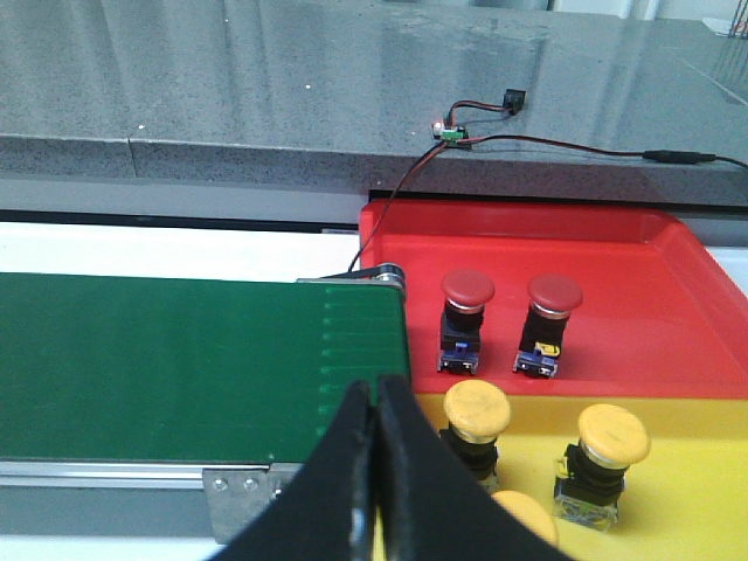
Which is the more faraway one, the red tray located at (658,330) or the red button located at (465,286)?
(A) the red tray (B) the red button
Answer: (A)
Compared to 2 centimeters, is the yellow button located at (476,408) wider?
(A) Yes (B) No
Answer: (A)
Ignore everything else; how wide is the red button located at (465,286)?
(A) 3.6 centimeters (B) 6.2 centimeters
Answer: (A)
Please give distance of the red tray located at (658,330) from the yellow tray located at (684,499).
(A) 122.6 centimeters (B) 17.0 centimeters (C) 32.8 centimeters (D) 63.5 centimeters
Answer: (B)
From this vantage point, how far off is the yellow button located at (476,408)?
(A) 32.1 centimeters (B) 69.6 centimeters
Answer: (A)
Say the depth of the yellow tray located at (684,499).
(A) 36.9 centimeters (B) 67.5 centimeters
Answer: (A)
